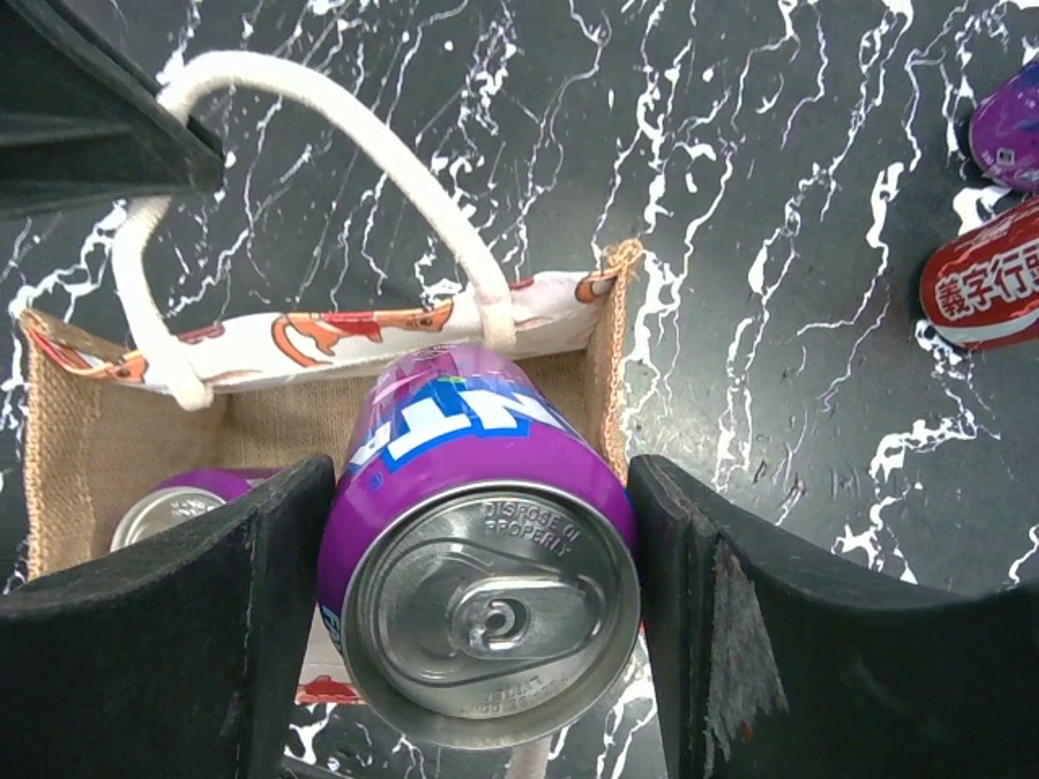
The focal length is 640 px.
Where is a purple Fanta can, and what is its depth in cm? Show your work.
Position in the image: (478, 583)
Edge pixels: (322, 547), (630, 547)
Size in pixels = 630 - 322 = 308 px
Physical size ≈ 5.6 cm
Distance = focal length · physical size / size in pixels = 640 · 5.6 / 308 = 11.6 cm
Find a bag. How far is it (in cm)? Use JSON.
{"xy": [250, 404], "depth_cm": 35.7}
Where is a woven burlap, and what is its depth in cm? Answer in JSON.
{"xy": [103, 438], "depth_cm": 24.1}
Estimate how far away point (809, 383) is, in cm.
35.5
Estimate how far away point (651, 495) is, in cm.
12.8
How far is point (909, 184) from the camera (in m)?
0.36
